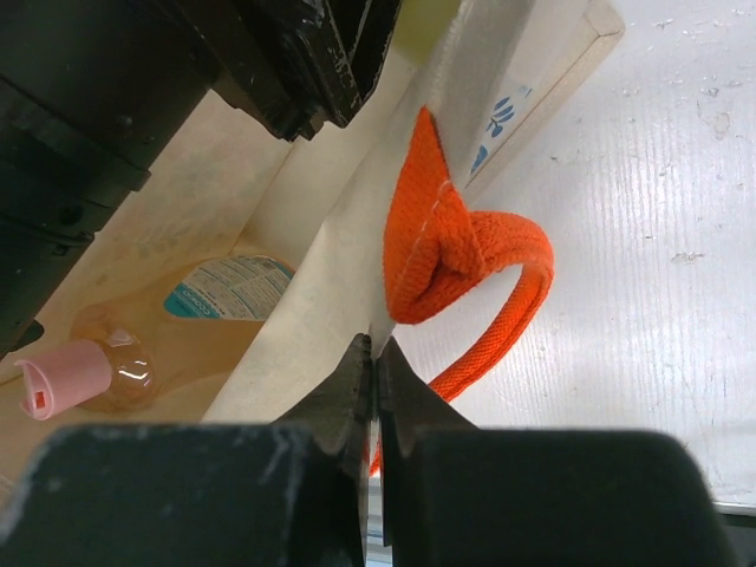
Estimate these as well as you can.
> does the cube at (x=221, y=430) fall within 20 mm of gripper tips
This photo doesn't show any cube.
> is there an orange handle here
yes
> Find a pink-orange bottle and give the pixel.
(x=106, y=366)
